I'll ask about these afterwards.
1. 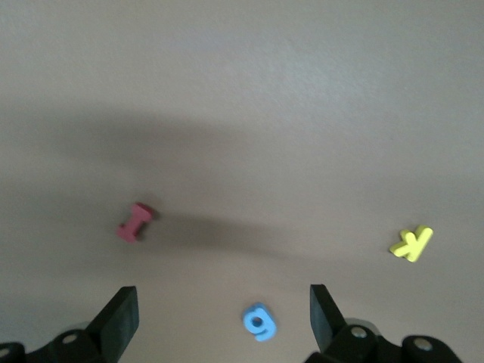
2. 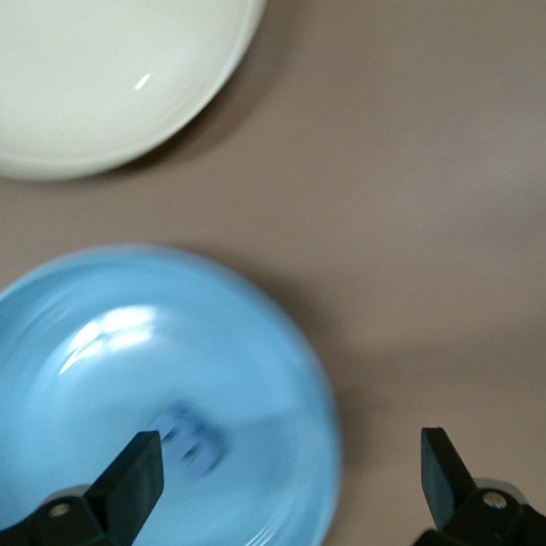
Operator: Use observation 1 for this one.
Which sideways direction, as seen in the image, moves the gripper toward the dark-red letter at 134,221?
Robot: left
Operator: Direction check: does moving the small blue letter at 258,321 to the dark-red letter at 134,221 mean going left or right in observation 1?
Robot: left
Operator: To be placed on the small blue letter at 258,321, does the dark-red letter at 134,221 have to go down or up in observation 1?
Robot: down
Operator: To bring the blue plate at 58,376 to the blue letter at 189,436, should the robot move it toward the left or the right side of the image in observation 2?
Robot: right
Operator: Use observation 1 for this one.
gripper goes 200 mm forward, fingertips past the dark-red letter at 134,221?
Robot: yep
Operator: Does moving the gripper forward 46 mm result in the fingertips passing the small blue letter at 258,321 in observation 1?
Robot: nope
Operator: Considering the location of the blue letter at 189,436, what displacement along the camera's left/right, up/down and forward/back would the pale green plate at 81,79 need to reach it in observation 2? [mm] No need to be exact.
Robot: 51 mm right, 177 mm down and 7 mm forward
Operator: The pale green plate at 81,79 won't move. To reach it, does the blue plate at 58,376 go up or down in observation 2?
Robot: up
